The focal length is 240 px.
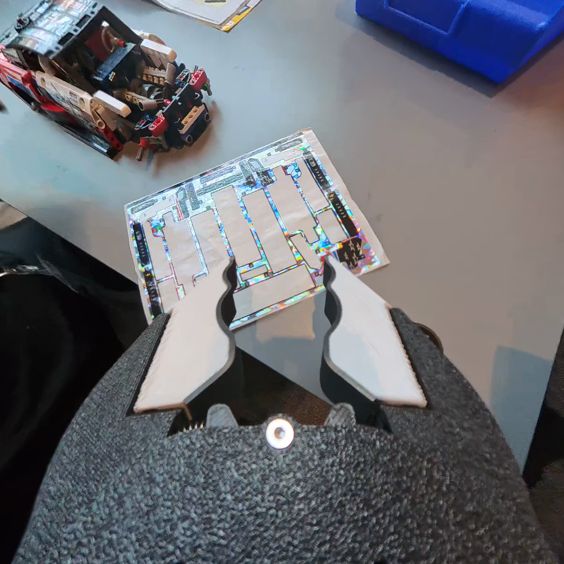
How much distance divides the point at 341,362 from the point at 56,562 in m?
0.07

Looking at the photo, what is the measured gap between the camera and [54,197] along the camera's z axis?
0.25 metres

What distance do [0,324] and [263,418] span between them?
0.810 feet

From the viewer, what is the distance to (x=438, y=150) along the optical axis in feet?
0.69

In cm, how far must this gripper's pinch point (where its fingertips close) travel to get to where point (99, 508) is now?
12.8

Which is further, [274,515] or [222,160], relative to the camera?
[222,160]

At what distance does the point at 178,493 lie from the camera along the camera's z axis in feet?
0.14

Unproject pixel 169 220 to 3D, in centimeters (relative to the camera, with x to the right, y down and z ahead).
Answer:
(-10.7, -5.8, 22.5)

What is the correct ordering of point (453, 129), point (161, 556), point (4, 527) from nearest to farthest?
point (161, 556) → point (4, 527) → point (453, 129)

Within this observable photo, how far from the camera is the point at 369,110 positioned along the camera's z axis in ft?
0.76

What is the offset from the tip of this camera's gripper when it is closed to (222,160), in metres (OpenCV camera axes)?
(-0.060, -0.108, 0.086)

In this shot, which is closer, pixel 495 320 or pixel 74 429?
pixel 74 429

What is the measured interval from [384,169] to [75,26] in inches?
12.26

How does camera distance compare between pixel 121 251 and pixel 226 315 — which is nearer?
pixel 226 315

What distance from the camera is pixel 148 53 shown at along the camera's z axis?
234 mm

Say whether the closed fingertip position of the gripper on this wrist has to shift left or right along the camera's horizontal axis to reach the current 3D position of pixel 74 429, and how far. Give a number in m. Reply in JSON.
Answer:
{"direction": "left", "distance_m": 0.048}

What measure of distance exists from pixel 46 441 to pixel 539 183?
1.464ft

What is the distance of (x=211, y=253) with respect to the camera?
0.21m

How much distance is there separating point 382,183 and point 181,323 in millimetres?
200

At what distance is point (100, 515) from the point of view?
4.0 cm

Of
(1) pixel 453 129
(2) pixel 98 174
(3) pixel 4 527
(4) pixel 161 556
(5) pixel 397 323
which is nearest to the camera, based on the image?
(4) pixel 161 556

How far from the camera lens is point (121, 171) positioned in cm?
25.2

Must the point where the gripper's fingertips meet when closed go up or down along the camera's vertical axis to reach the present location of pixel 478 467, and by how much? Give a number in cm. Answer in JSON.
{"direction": "down", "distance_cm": 5.3}

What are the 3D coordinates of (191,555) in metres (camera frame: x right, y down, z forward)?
(-0.014, 0.043, 0.037)

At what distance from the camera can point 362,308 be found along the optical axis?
9.4 cm

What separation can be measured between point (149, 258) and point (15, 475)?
182 millimetres

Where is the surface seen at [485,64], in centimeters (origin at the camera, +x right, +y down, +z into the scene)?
(18.3, -19.5, 21.3)
